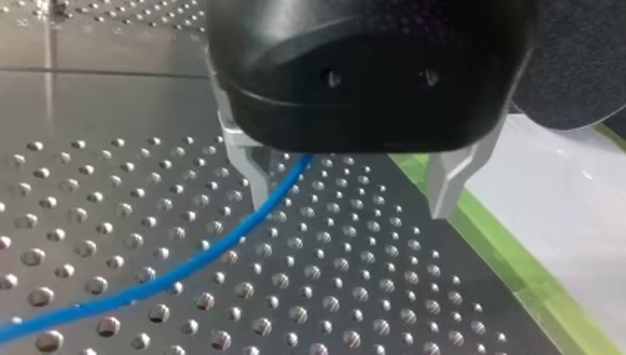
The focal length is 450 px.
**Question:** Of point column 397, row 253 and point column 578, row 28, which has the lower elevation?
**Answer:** Point column 397, row 253.

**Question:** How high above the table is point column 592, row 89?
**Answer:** Approximately 5.8 cm.

